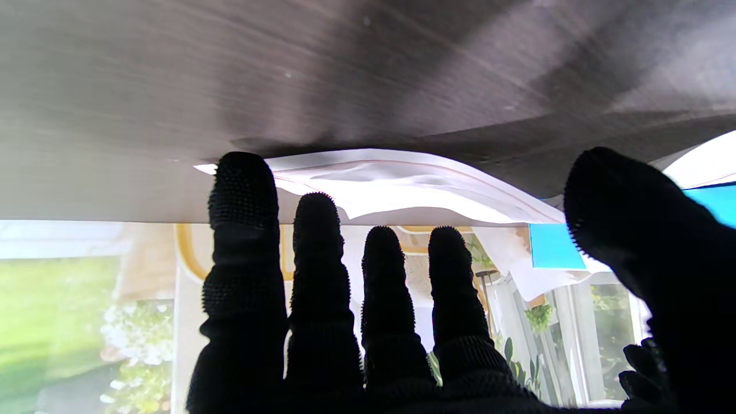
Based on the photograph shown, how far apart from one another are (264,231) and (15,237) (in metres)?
0.35

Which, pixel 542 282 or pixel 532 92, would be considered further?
pixel 542 282

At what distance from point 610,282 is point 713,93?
3.840ft

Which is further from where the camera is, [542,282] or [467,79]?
[542,282]

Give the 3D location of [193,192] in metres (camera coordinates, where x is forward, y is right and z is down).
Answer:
(0.174, -0.101, -0.006)

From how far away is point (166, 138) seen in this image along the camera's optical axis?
0.287 ft

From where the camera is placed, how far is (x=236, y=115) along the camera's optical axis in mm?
73

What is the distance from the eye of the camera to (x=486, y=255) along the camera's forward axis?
2.446 feet

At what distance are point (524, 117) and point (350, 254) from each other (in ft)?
1.38

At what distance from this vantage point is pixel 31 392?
0.26 m

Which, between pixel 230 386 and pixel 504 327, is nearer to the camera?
pixel 230 386

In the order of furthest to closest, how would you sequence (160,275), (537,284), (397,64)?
(537,284) > (160,275) > (397,64)

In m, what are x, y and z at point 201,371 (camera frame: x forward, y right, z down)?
(0.083, -0.046, 0.045)

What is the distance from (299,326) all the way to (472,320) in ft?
0.21

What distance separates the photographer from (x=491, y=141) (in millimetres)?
99

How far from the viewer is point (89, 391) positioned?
27.5cm

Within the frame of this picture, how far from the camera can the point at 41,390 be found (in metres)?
0.26

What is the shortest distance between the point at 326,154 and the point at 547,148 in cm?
7.5

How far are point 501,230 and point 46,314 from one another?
83.7cm

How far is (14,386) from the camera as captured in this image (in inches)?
9.89

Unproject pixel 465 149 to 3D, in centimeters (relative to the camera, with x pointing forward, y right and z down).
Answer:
(10.7, 3.1, -1.8)

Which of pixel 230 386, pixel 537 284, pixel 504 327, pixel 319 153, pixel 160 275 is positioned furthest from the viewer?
pixel 537 284

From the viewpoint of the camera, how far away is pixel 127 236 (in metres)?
0.32
